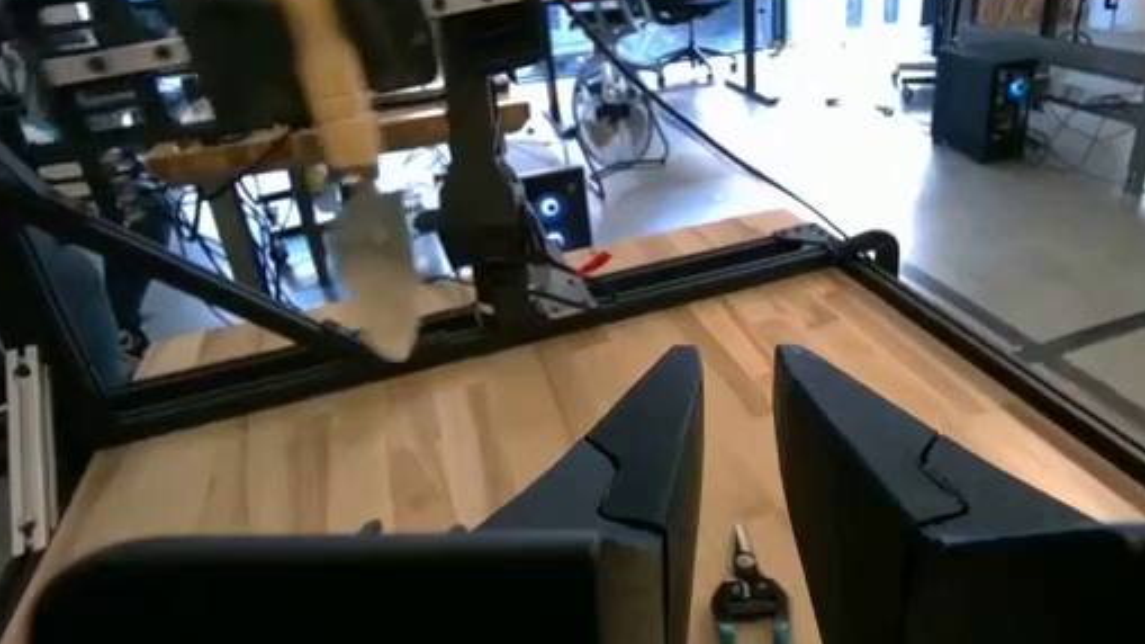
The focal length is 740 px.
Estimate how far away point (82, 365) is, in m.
0.58
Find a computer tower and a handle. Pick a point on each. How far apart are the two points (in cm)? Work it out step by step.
Computer tower: at (986, 73), depth ~ 334.8 cm
Handle: at (316, 14), depth ~ 24.5 cm
Offset across the image ~ 170.5 cm
Depth offset = 334.8 - 24.5 = 310.3 cm
Distance = sqrt(offset across the image**2 + depth offset**2) = sqrt(170.5**2 + 310.3**2) = 354.1 cm
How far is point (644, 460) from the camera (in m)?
0.07
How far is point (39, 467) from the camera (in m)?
0.54
